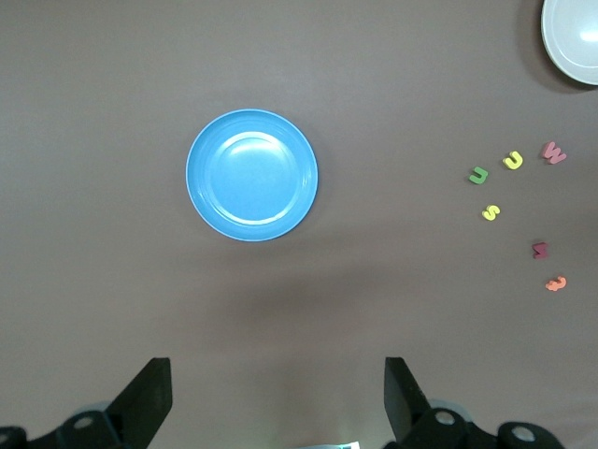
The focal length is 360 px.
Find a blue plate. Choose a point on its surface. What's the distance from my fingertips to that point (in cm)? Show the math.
Where the fingertips would meet: pixel (279, 365), depth ≈ 16.4 cm
Blue plate: pixel (252, 167), depth ≈ 56.0 cm
Forward = object depth − fingertip depth = 56.0 − 16.4 = 39.6 cm
Right of the fingertips ≈ -6.6 cm
Down from the fingertips ≈ -15.6 cm
Straight-line distance = √(forward² + right² + down²) = √(39.6² + (-6.6)² + (-15.6)²) = 43.1 cm
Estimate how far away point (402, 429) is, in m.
0.12
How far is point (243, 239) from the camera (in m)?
0.56
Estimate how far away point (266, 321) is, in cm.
61.7
